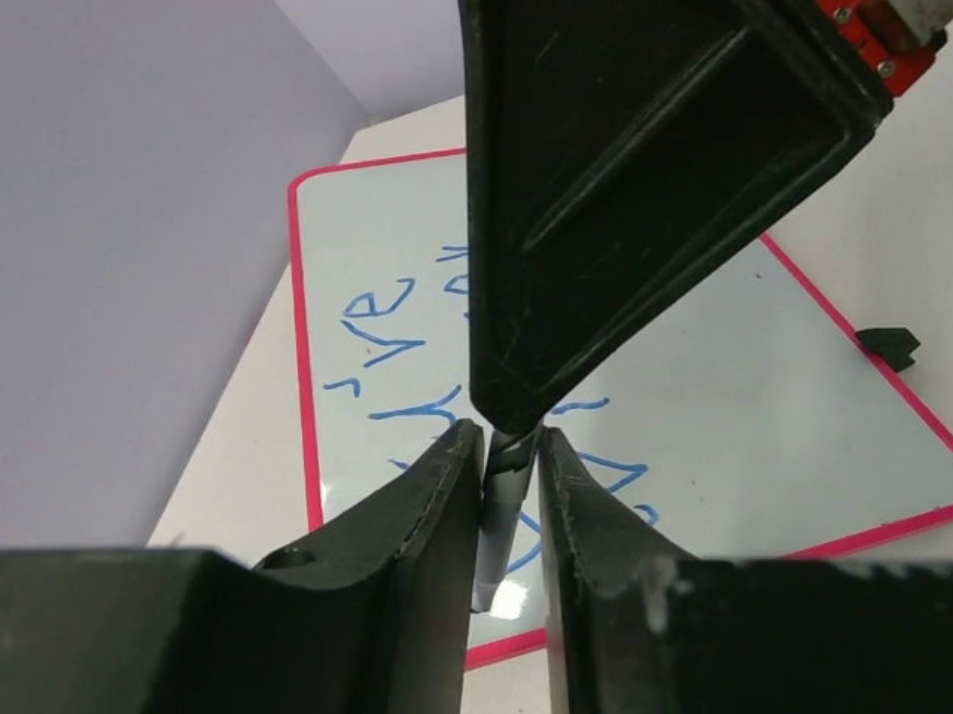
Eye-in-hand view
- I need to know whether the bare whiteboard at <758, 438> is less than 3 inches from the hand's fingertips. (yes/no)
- no
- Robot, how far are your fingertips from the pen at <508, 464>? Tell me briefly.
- The separation between the fingertips and the pen at <508, 464> measures 0.7 inches.
